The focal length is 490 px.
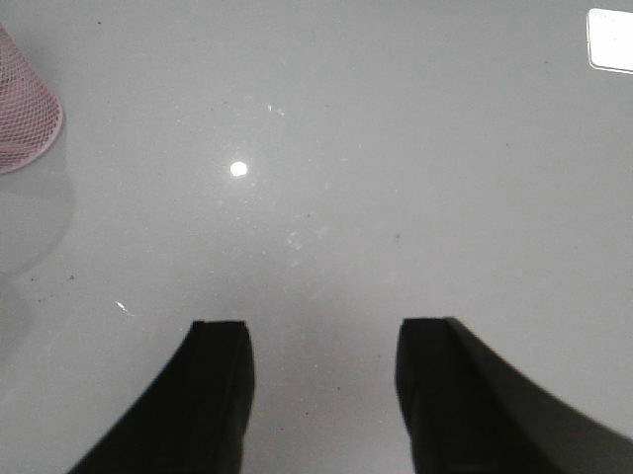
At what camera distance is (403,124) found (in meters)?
0.34

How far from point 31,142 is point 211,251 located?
0.14 meters

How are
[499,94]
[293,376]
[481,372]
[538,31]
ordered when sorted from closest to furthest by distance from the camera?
[481,372]
[293,376]
[499,94]
[538,31]

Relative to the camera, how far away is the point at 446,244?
0.995ft

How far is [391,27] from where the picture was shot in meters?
0.39

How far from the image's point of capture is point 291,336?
0.28 metres

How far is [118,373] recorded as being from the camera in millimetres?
272

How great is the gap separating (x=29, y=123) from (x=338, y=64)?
0.22m

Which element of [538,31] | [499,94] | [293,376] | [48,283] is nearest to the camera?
[293,376]

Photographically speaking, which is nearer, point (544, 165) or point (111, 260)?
point (111, 260)

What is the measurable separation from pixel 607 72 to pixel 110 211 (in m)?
0.37

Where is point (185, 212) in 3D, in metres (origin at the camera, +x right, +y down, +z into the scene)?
(-0.083, -0.008, 0.315)

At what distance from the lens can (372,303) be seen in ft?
0.94

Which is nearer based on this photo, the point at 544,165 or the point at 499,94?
the point at 544,165

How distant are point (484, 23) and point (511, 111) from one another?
8.7 cm

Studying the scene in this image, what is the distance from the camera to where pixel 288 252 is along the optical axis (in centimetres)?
30.3

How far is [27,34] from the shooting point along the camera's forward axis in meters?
0.39

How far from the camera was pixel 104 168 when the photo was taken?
0.33 m

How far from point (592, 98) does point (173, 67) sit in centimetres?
30.7

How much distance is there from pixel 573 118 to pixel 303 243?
21.1 centimetres

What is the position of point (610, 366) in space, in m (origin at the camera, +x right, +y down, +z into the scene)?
(0.164, 0.078, 0.270)

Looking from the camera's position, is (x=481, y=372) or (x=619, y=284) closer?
(x=481, y=372)

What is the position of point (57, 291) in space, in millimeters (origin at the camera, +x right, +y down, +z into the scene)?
(-153, 40, 293)
